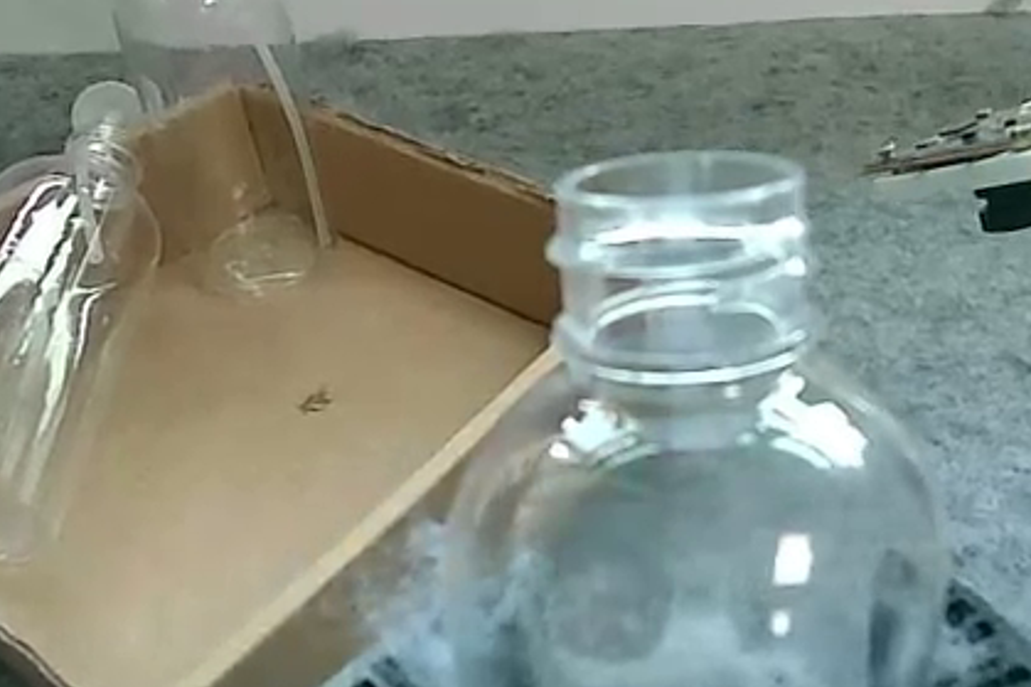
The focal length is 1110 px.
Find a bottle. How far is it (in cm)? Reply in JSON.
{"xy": [200, 30], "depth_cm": 25.0}
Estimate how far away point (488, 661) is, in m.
0.106
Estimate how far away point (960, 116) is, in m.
0.387
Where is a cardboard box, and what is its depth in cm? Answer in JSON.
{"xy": [281, 424], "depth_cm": 27.7}
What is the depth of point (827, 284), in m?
0.321
